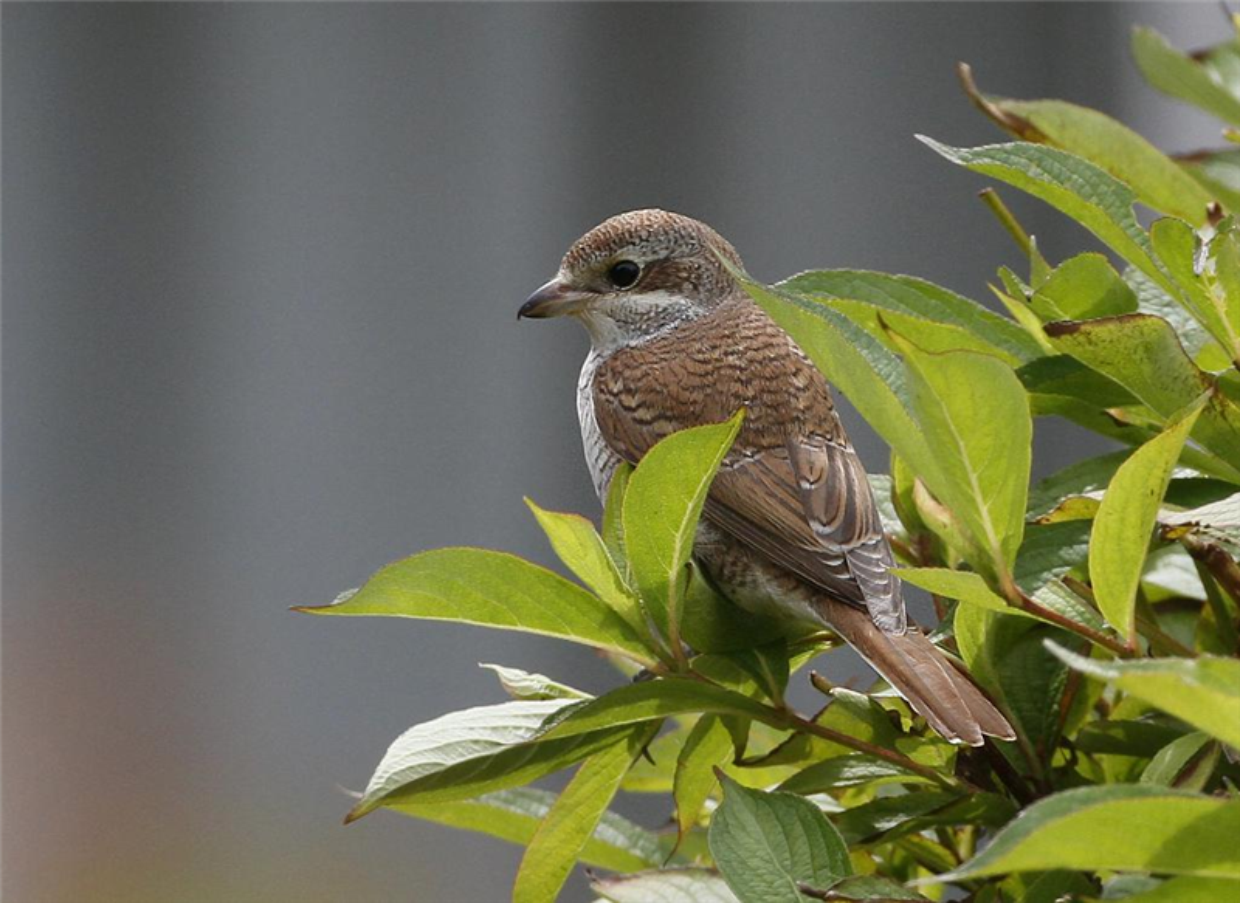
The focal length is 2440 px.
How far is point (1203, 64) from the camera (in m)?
0.668
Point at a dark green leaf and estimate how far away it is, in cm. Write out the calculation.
Position in the image: (1065, 192)
Edges: (919, 137), (1167, 282)
Size in the image = sqrt((1167 - 919)**2 + (282 - 137)**2) = 287 px
Actual size ~ 6.9 cm
Distance = focal length * actual size / size in the image = 2440 * 6.9 / 287 = 58.7 cm
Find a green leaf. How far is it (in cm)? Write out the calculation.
Position in the image: (489, 598)
Edges: (299, 607), (637, 635)
Size in the image = sqrt((637 - 299)**2 + (635 - 607)**2) = 339 px
Actual size ~ 7.8 cm
Distance = focal length * actual size / size in the image = 2440 * 7.8 / 339 = 56.1 cm
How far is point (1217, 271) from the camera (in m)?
0.574
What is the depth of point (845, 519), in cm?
81.4
